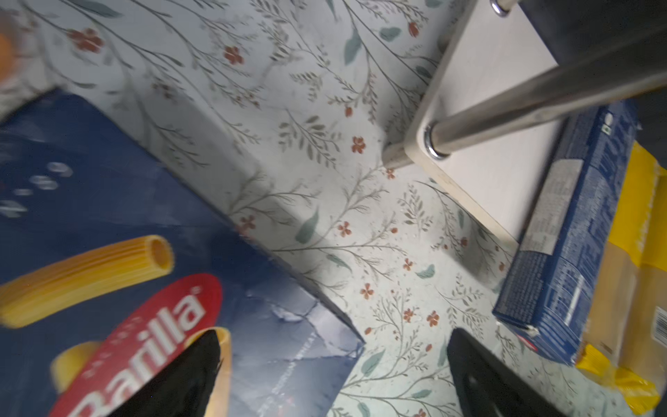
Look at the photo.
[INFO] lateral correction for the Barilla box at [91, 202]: left
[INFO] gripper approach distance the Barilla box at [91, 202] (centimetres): 2.6
